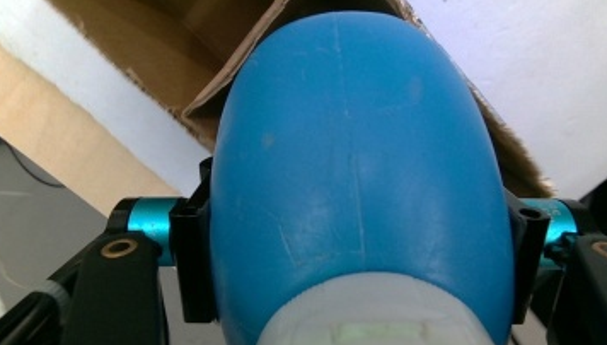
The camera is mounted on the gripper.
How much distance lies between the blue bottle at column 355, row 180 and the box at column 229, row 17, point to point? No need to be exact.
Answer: 11 inches
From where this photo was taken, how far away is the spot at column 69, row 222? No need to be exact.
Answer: 48 inches
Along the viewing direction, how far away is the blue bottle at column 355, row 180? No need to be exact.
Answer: 3 inches
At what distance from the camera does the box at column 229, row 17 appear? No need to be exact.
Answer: 12 inches
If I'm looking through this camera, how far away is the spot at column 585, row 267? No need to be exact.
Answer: 3 inches
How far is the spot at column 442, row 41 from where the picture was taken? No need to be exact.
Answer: 12 inches
